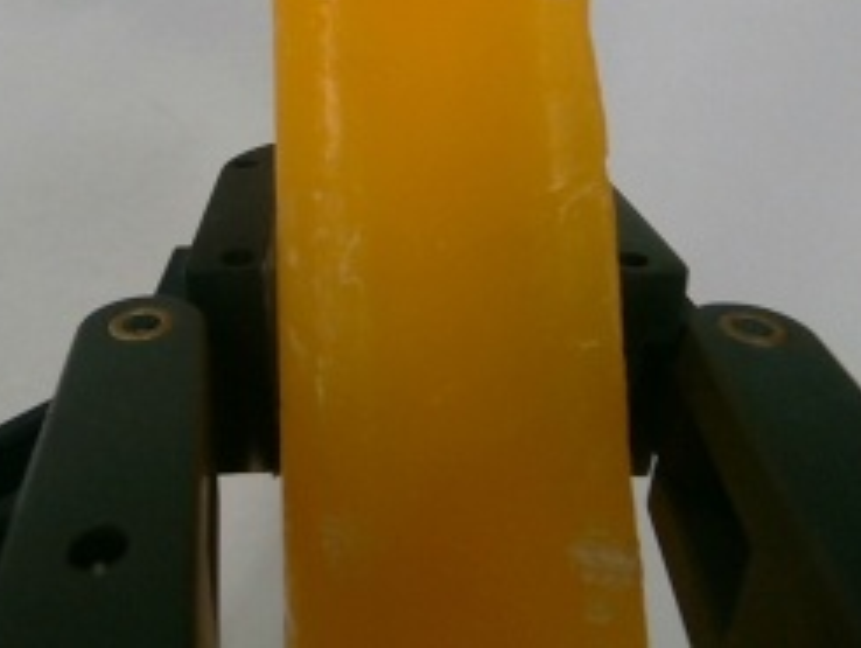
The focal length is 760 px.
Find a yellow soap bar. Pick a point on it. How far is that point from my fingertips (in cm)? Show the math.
Where the fingertips would meet: at (387, 195), depth ≈ 10.8 cm
Yellow soap bar: at (453, 376), depth ≈ 7.1 cm
Ahead = object depth - fingertip depth = 7.1 - 10.8 = -3.7 cm
Right of the fingertips ≈ 0.5 cm
Down from the fingertips ≈ 1.9 cm
Distance = √(ahead² + right² + down²) = √((-3.7)² + 0.5² + 1.9²) = 4.2 cm
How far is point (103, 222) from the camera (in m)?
0.190
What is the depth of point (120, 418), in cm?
6.4
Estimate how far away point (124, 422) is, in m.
0.064
